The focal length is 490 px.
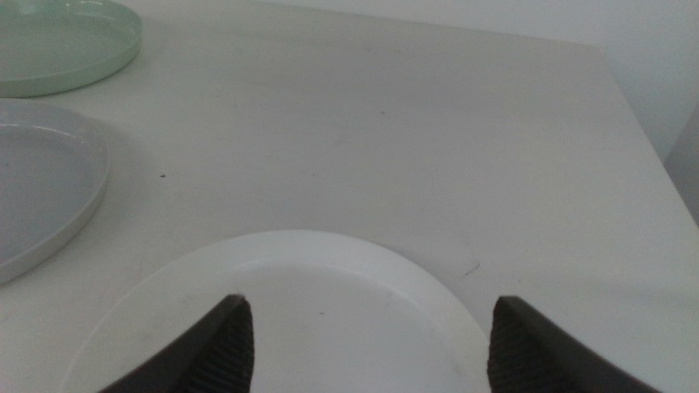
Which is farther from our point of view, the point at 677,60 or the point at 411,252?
the point at 677,60

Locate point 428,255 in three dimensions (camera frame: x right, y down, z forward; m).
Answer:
(0.047, 0.036, 0.297)

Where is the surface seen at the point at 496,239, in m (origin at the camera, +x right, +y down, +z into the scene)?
(0.093, 0.028, 0.314)

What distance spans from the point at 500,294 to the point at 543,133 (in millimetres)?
196

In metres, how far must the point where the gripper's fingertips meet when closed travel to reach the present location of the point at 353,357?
0.124

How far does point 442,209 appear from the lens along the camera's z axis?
33.2cm

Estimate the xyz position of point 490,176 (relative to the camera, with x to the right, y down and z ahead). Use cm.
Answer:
(10.5, -1.4, 36.8)

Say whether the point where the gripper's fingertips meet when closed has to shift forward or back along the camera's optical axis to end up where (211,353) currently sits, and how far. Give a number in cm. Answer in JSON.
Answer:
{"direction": "back", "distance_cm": 3.2}

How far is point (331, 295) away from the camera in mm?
259

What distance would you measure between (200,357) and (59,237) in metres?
0.231

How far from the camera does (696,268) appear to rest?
309mm

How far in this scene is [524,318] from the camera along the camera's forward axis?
102 millimetres

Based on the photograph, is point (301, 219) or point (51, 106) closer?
point (301, 219)

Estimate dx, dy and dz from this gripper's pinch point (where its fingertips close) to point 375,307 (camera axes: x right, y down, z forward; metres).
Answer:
(0.007, 0.026, 0.138)

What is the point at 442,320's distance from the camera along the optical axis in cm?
24.7

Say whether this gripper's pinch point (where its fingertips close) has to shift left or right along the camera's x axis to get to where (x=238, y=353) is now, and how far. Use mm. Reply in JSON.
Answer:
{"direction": "left", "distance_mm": 29}

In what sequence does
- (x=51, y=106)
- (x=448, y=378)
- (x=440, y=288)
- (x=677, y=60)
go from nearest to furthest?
(x=448, y=378)
(x=440, y=288)
(x=51, y=106)
(x=677, y=60)

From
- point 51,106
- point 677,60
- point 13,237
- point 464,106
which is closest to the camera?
point 13,237

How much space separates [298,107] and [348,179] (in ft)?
0.345

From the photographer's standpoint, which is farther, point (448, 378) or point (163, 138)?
point (163, 138)

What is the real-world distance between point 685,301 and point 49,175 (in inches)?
15.70

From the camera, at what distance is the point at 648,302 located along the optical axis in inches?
11.12

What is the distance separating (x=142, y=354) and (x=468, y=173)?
24.7 centimetres

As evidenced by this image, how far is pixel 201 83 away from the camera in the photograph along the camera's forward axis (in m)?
0.437

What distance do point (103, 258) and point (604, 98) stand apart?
451 mm

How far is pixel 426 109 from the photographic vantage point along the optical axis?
1.430ft

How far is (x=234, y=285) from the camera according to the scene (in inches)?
10.18
